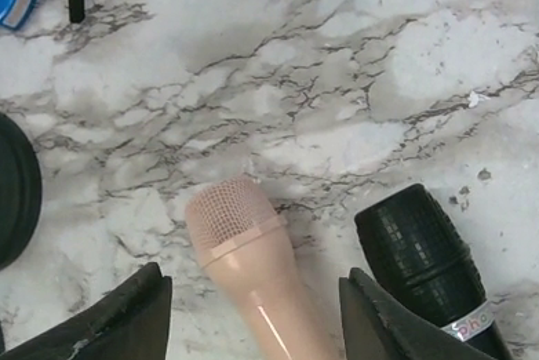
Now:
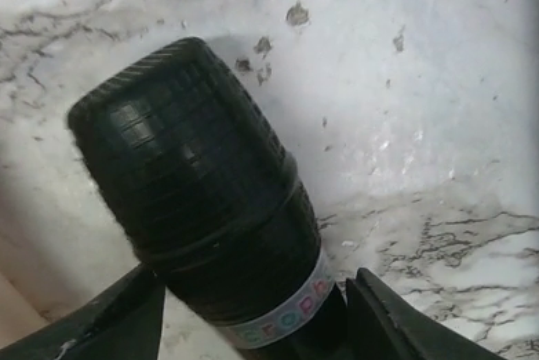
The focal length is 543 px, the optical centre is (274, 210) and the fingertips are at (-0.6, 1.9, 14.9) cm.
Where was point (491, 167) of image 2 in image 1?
out of view
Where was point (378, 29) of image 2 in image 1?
[532, 182]
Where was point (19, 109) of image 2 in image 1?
[333, 220]
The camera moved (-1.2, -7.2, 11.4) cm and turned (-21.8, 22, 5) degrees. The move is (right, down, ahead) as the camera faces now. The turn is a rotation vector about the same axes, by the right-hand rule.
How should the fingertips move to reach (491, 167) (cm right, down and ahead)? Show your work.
Same point in image 1: out of view, so can't triangulate
Estimated depth ≈ 16.3 cm
Right of the camera = (x - centre x) · depth / focal length = (491 - 274) · 16.3 / 543 = 6.5 cm
Down from the camera = (y - centre y) · depth / focal length = (167 - 210) · 16.3 / 543 = -1.3 cm
Offset = (right, down, depth) - fingertips = (6.5, -1.3, 16.3) - (-0.6, 1.9, 14.9) = (7.1, -3.2, 1.4) cm
Would the fingertips close on that exact spot? no
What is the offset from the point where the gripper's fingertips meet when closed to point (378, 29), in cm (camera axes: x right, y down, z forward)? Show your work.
Same point in image 1: (532, 182)
Lens distortion: small
Corrected for the turn = (532, 182) rotated by (21.8, -22, -5) degrees = (305, -42)
Parallax in x = 305 - 378 = -73 px
Pixels from centre = 305 - 274 = 31 px
Depth = (focal length · move right - pixels from centre · move ahead) / parallax = (543 · (-1.2) - 31 · 11.4) / (-73) = (-651.6 - 353.4) / (-73) = -1005 / (-73) = 13.8 cm
Right of the camera = (x - centre x) · depth / focal length = (378 - 274) · 13.8 / 543 = 2.6 cm
Down from the camera = (y - centre y) · depth / focal length = (29 - 210) · 13.8 / 543 = -4.6 cm
Offset = (right, down, depth) - fingertips = (2.6, -4.6, 13.8) - (-0.6, 1.9, 14.9) = (3.2, -6.5, -1.1) cm
Would the fingertips close on that exact spot? no
